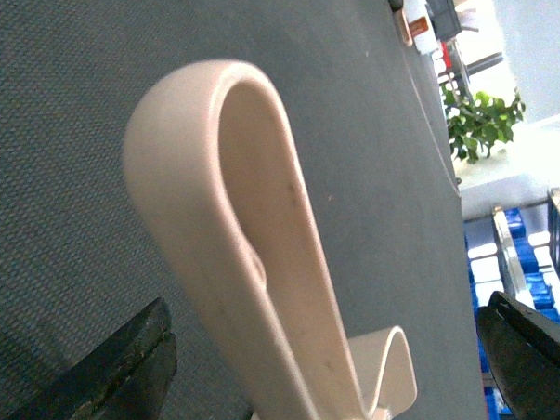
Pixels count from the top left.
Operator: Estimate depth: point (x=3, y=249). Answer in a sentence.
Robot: From the lens, point (x=3, y=249) is about 0.11 m away.
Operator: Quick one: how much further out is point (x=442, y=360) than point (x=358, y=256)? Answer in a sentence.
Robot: Relative to point (x=358, y=256), point (x=442, y=360) is further back by 0.15 m.
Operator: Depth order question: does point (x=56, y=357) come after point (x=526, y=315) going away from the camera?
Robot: yes
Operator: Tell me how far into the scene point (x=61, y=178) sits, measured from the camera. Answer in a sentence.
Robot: From the lens, point (x=61, y=178) is about 0.13 m away.
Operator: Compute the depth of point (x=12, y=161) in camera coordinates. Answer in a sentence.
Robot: Along the camera's viewing axis, point (x=12, y=161) is 0.12 m out.
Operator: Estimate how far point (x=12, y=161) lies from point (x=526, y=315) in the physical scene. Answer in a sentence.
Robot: The actual distance between point (x=526, y=315) and point (x=12, y=161) is close to 0.15 m.
